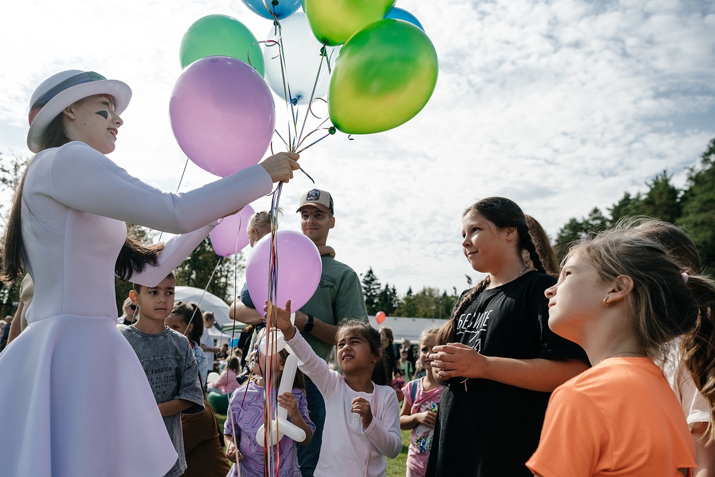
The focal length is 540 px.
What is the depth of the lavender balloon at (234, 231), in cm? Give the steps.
Edges: (209, 238), (254, 212)
Real size ~ 32.1 cm
Size in pixels = sqrt((254 - 209)**2 + (238 - 212)**2) = 52 px
Depth = focal length * real size / size in pixels = 540 * 32.1 / 52 = 333.3 cm
